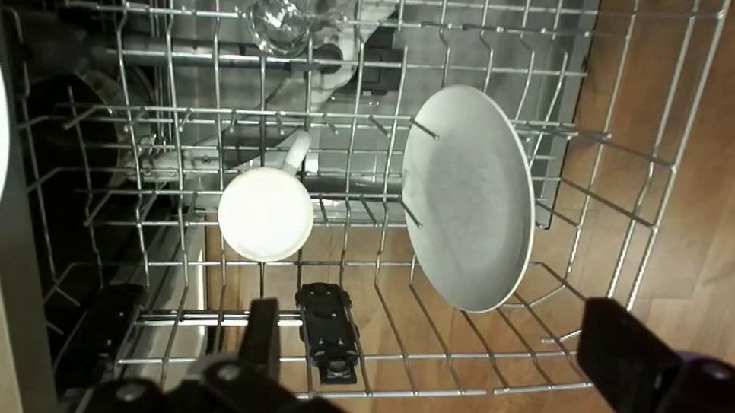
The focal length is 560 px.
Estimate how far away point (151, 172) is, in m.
0.581
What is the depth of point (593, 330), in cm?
15.4
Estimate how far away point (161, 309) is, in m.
0.592
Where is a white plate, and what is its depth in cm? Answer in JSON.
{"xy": [469, 198], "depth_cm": 49.6}
